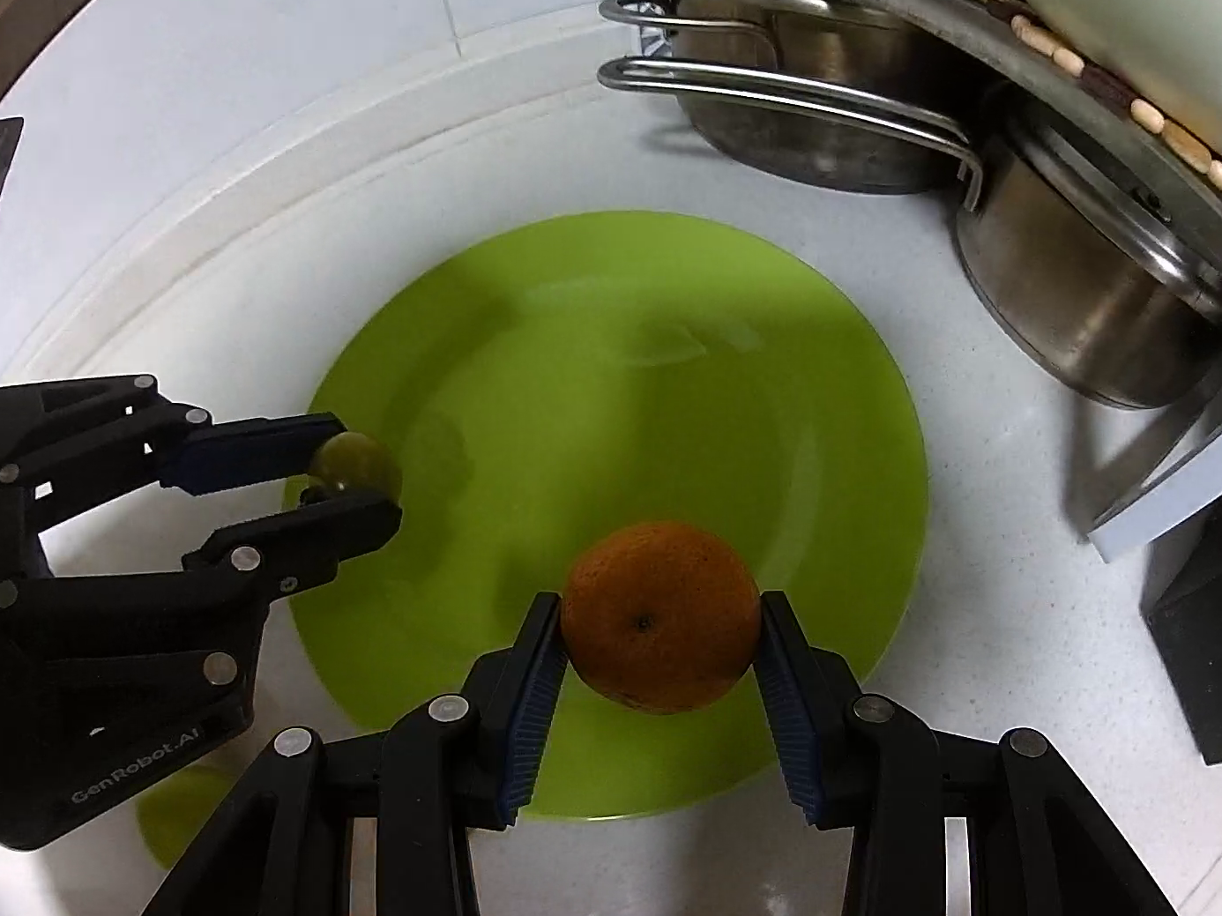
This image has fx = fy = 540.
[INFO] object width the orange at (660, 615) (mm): 39
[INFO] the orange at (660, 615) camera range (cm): 9.8
